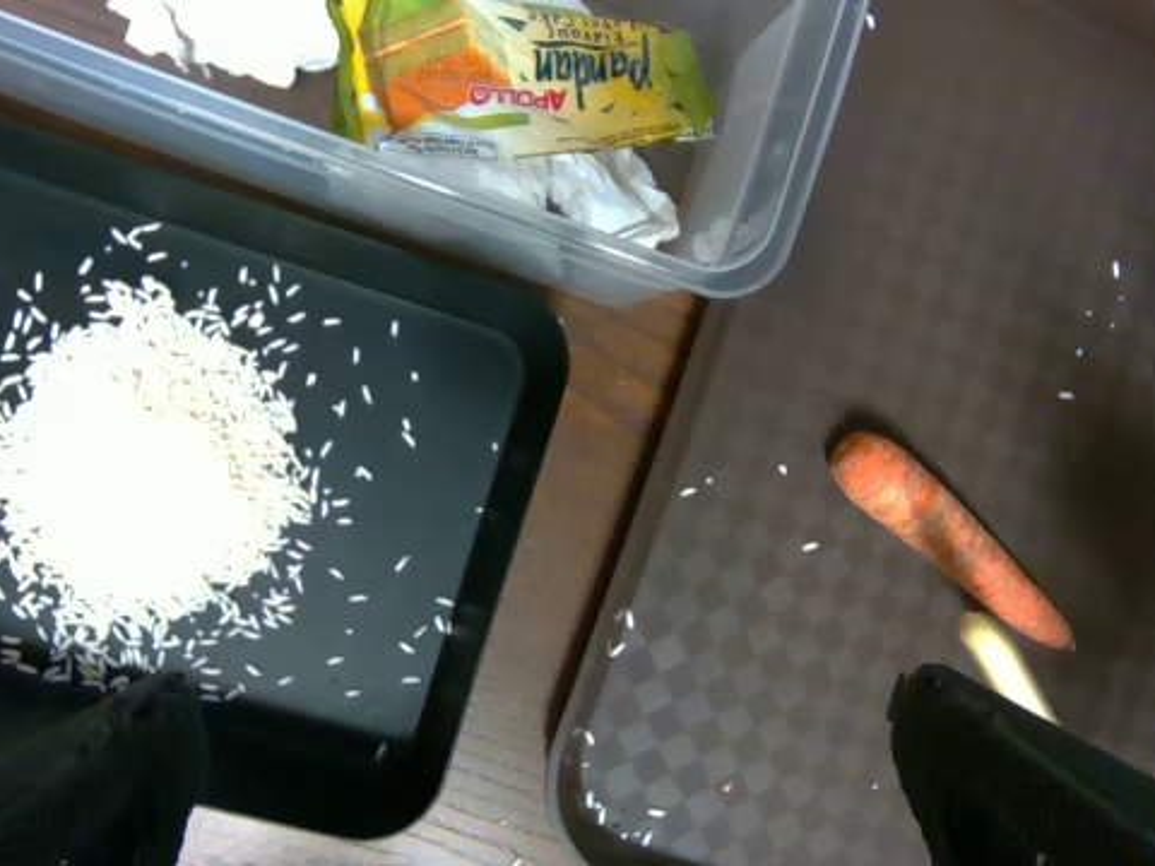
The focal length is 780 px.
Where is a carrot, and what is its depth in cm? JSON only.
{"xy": [886, 482], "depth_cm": 30.2}
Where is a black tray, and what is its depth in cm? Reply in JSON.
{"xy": [10, 203], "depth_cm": 27.0}
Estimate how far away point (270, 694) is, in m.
0.28
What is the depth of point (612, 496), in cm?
30.4
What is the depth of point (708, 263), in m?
0.23
